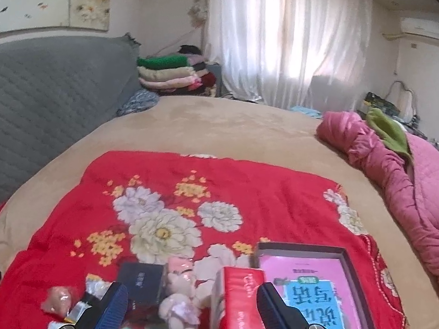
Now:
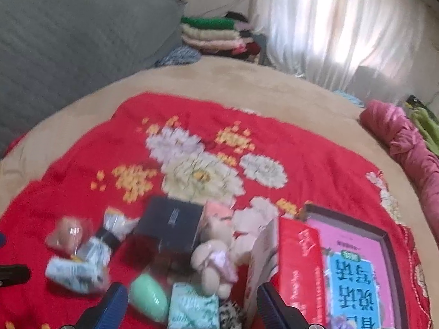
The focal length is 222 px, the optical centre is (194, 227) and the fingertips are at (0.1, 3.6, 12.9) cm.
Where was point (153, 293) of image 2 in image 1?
out of view
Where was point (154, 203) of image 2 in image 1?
[125, 267]
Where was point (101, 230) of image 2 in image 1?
[86, 295]
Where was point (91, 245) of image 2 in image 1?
[79, 308]
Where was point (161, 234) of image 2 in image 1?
[132, 295]
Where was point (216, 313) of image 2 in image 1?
out of view
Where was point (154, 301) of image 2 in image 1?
out of view
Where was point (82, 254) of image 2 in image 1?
[73, 317]
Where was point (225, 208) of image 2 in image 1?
[185, 260]
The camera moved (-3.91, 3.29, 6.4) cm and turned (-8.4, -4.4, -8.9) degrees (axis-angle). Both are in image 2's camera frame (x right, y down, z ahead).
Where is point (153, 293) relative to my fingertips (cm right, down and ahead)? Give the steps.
Match in image 1: out of view, so can't triangulate
Depth: about 24.1 cm
Right of the camera: about -4.7 cm
Down from the camera: about 7.6 cm
From the fingertips = (right, down, depth) - fingertips = (-4.7, 7.6, 24.1) - (0.1, 3.6, 12.9) = (-4.8, 4.0, 11.2) cm
Between the fingers? no
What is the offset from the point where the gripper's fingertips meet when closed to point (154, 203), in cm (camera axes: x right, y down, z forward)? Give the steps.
Match in image 1: (125, 267)
Lens distortion: too large to triangulate
Depth: about 29.1 cm
Right of the camera = (x - centre x) * depth / focal length = (154 - 194) * 29.1 / 222 = -5.2 cm
Down from the camera = (y - centre y) * depth / focal length = (203 - 227) * 29.1 / 222 = -3.1 cm
From the fingertips = (right, down, depth) - fingertips = (-5.2, -3.1, 29.1) - (0.1, 3.6, 12.9) = (-5.3, -6.7, 16.2) cm
Between the fingers? no
